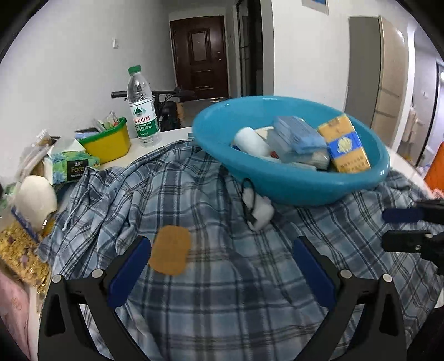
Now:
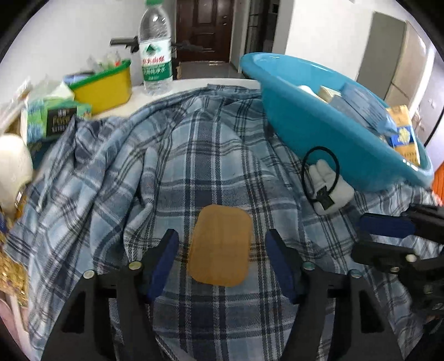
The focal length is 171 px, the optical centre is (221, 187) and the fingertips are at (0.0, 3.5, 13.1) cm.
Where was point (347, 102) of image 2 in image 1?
[277, 133]
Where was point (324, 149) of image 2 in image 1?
[248, 180]
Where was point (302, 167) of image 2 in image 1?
[241, 195]
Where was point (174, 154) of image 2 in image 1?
[153, 195]
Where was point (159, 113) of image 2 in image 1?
[143, 166]
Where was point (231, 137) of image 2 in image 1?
[187, 180]
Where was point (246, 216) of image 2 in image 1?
[189, 233]
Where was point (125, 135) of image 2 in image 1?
[120, 184]
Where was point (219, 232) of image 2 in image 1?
[169, 243]
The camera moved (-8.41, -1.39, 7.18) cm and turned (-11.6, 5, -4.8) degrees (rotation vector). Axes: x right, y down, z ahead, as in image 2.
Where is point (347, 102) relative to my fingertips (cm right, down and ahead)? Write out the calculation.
Same point in image 1: (277, 133)
Lens distortion: too large to triangulate
Depth by eye ≈ 14.7 cm
Right of the camera ≈ 15.4 cm
Down from the camera ≈ -10.4 cm
Offset = (right, down, depth) − fingertips = (15.4, -10.4, 14.7) − (0.0, 3.5, 13.1) = (15.4, -13.9, 1.6) cm
Is that point where the fingertips would close? no
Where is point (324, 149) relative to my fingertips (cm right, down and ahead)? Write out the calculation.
Same point in image 1: (248, 180)
Lens distortion: too large to triangulate
Depth by eye ≈ 14.2 cm
Right of the camera ≈ 10.0 cm
Down from the camera ≈ -3.7 cm
Offset = (right, down, depth) − fingertips = (10.0, -3.7, 14.2) − (0.0, 3.5, 13.1) = (10.0, -7.2, 1.1) cm
Is that point where the fingertips would close? no
